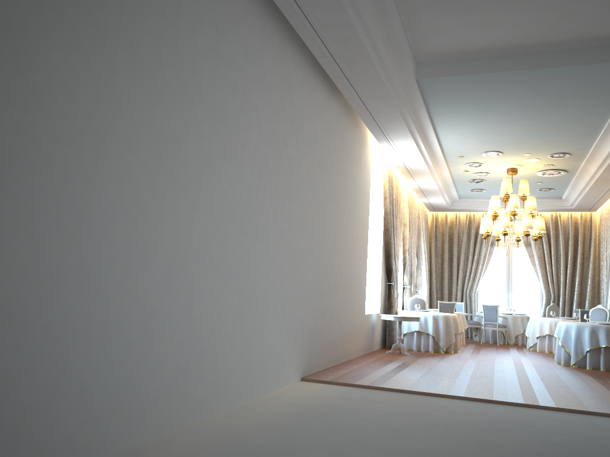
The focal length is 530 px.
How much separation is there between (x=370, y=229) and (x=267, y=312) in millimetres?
6296

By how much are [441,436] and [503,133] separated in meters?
7.07

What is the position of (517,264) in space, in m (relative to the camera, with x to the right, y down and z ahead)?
(9.26, 1.57, 22.98)

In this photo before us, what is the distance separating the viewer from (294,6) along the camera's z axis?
551cm

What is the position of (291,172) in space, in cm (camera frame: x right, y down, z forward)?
(-17, -69, 650)

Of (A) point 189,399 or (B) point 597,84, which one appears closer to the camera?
(A) point 189,399

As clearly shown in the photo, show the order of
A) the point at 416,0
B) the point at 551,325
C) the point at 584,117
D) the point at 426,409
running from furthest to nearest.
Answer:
1. the point at 551,325
2. the point at 584,117
3. the point at 416,0
4. the point at 426,409

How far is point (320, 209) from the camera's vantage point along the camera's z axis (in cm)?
758

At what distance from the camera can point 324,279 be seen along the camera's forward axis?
780cm

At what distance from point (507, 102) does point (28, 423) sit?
793 centimetres

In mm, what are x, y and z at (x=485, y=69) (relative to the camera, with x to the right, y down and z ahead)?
(2548, -2237, 7444)

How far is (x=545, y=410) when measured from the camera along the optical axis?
19.3 feet

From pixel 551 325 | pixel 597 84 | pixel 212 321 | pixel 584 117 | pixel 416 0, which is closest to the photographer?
pixel 212 321

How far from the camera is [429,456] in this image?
12.7ft

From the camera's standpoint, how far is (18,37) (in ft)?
9.21

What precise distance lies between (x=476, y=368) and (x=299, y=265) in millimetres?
4225

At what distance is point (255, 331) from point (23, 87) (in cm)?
347

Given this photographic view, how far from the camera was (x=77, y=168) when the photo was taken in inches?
127

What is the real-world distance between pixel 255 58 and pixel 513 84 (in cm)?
421

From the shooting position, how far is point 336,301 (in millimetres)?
8412

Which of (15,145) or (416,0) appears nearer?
(15,145)

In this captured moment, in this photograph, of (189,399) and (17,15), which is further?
(189,399)

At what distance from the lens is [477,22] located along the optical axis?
6.57m
